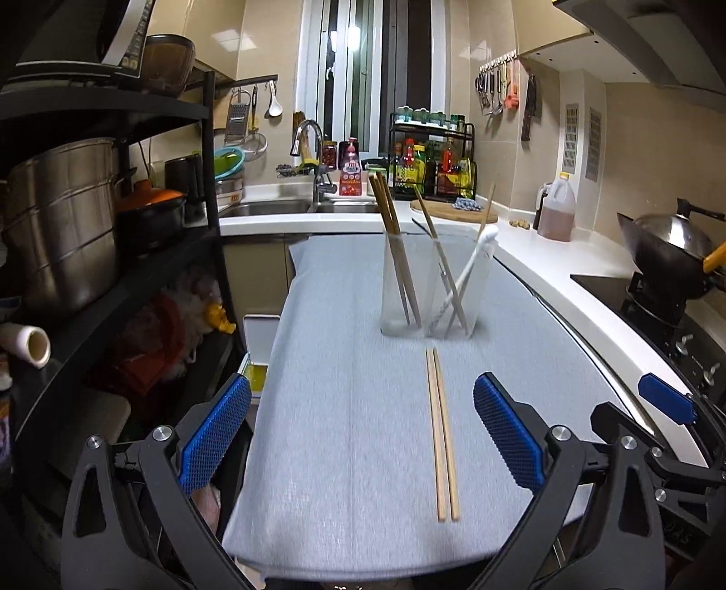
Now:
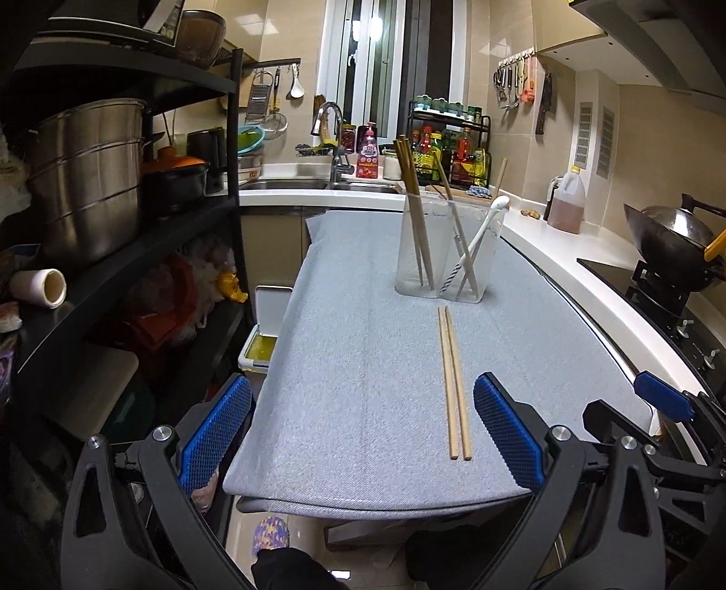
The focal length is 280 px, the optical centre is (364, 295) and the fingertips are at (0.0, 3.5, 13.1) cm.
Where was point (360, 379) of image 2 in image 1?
[346, 442]
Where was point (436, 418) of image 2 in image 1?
[424, 479]
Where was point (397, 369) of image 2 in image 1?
[383, 427]
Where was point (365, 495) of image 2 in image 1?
[354, 561]
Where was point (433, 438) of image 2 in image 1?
[421, 501]
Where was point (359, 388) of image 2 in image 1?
[344, 453]
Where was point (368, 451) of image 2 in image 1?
[356, 519]
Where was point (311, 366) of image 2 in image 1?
[295, 430]
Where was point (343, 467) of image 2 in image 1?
[332, 536]
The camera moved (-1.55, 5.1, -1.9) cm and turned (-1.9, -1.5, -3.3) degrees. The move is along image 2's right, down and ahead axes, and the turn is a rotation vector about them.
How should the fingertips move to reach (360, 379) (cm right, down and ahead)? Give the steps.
Match in image 1: (346, 442)
Lens distortion: too large to triangulate
Depth ≈ 27.0 cm
Right of the camera ≈ -0.4 cm
Down from the camera ≈ 8.3 cm
Offset = (right, down, depth) − fingertips = (-0.4, 8.3, 27.0) − (0.0, 3.5, 13.1) = (-0.4, 4.8, 13.9) cm
Would the fingertips close on that exact spot? no
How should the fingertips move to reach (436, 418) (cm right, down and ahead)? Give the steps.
Match in image 1: (424, 479)
Lens distortion: too large to triangulate
Depth ≈ 23.2 cm
Right of the camera ≈ 6.6 cm
Down from the camera ≈ 11.2 cm
Offset = (right, down, depth) − fingertips = (6.6, 11.2, 23.2) − (0.0, 3.5, 13.1) = (6.6, 7.7, 10.1) cm
Would the fingertips close on that exact spot? no
